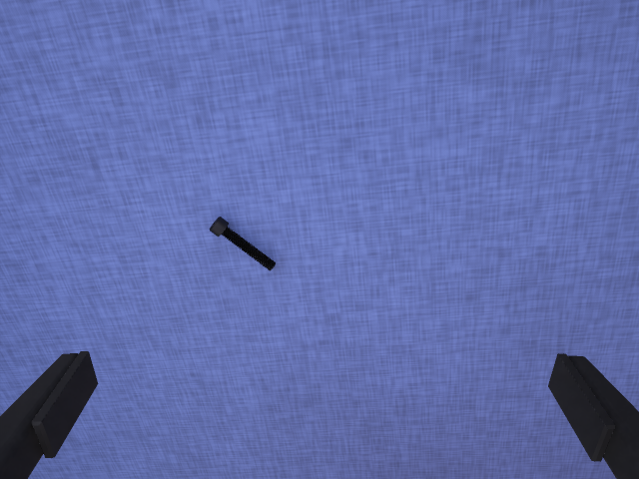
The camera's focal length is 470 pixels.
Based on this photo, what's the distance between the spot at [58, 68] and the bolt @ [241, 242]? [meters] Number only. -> 0.117
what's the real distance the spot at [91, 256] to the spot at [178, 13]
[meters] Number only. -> 0.140
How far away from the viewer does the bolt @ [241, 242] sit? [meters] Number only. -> 0.246
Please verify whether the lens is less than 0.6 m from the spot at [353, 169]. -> Yes.
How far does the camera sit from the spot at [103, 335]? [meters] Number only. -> 0.288
